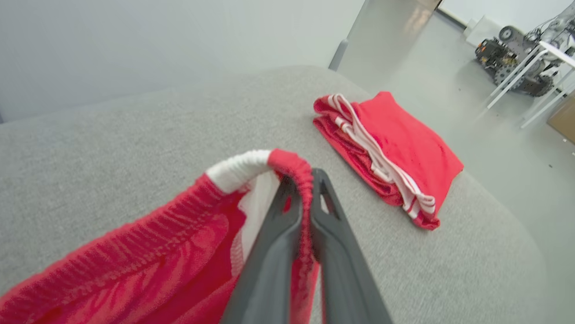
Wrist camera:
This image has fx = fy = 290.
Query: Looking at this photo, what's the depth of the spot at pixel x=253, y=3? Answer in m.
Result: The camera is 0.633 m from the spot at pixel x=253, y=3.
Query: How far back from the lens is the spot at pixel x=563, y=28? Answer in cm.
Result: Approximately 189.3 cm.
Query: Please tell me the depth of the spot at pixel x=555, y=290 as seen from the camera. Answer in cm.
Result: Maybe 89.0 cm.
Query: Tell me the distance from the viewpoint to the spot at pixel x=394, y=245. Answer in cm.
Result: About 27.0 cm.
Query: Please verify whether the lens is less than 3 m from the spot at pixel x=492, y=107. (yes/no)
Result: yes
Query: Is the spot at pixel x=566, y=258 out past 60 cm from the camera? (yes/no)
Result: yes
